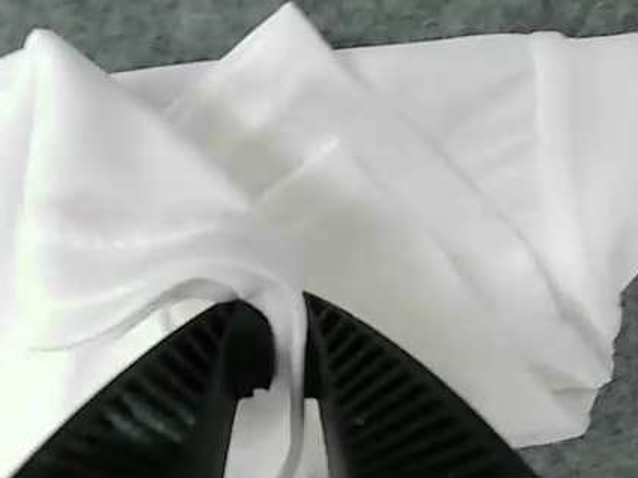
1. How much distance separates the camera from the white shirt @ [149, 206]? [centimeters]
approx. 14.1cm
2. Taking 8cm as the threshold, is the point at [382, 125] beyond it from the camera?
yes
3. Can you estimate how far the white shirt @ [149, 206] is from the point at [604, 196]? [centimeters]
approx. 11.5cm
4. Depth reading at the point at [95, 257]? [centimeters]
approx. 14.3cm
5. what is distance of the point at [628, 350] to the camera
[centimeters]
approx. 20.0cm
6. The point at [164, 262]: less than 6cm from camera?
no
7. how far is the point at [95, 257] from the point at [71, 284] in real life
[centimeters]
approx. 0.8cm
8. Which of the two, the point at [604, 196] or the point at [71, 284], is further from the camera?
the point at [604, 196]
